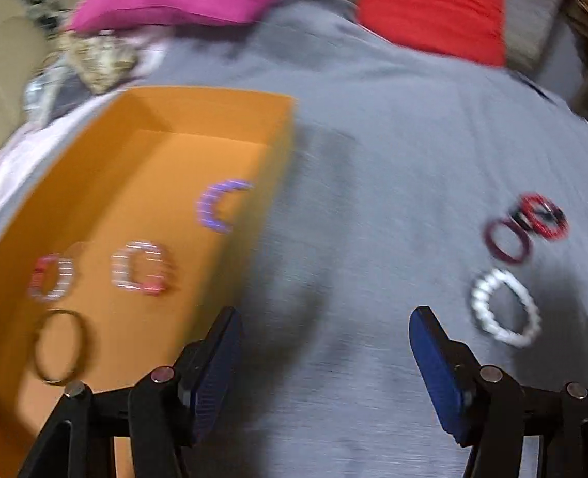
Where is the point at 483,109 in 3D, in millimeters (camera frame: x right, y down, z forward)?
(282, -195, 387)

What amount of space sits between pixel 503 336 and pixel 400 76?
412mm

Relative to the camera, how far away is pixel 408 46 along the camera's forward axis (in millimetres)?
597

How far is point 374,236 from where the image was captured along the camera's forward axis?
0.250 m

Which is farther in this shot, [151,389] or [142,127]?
[142,127]

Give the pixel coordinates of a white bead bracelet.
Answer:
[505, 308]

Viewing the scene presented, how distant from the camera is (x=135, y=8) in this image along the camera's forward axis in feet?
1.179

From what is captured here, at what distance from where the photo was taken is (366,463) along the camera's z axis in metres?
0.154

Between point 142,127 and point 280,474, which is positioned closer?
point 280,474

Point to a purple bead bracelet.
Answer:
(221, 206)

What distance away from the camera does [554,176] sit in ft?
0.993

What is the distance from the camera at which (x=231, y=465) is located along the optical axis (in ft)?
0.503

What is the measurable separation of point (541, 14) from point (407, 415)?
3.579ft

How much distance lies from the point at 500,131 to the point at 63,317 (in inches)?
21.16

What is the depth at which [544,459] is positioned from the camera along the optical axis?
0.151 feet

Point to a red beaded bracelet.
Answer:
[543,216]

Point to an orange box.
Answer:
(273,118)

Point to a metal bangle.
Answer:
(61, 343)

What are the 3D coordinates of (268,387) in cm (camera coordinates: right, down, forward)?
(-1.7, 9.2, 18.2)

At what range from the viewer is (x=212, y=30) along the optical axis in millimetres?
451

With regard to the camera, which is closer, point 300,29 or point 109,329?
point 109,329

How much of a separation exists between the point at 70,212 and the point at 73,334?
0.130 metres

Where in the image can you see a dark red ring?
(508, 240)
